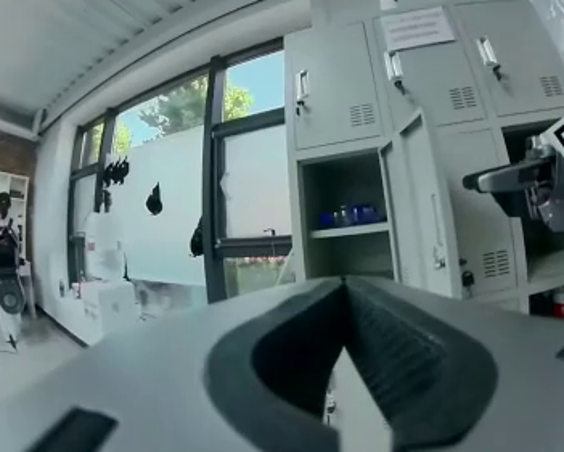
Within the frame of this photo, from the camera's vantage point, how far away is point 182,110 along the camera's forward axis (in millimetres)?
1988

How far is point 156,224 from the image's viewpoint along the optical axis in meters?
2.10

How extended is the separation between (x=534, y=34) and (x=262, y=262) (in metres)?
1.80

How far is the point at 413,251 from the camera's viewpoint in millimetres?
474

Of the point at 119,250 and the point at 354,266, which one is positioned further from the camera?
the point at 119,250

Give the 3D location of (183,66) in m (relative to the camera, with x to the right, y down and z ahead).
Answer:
(-0.940, -1.332, 1.843)

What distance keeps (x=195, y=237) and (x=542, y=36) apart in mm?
2117

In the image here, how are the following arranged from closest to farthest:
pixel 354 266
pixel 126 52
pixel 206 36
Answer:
pixel 354 266 < pixel 206 36 < pixel 126 52

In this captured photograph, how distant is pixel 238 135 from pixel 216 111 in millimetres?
292

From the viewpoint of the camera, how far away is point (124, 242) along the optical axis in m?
2.34

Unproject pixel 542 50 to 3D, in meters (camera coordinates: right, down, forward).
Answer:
(0.743, -0.469, 0.320)

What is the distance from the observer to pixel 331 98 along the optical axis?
629 mm

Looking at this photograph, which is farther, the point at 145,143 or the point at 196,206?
the point at 145,143

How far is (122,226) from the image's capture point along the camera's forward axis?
2345 mm

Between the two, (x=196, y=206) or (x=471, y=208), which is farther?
(x=196, y=206)

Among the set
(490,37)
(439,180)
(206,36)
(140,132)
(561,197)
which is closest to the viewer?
(561,197)

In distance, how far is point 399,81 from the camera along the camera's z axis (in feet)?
1.70

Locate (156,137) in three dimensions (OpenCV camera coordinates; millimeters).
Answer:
(-1209, -763, 2144)

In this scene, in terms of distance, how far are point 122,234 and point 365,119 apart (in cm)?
254.9

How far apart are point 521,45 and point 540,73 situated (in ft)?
0.35

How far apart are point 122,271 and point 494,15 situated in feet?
7.90

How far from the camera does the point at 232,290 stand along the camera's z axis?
1832 mm

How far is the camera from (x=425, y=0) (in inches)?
31.74
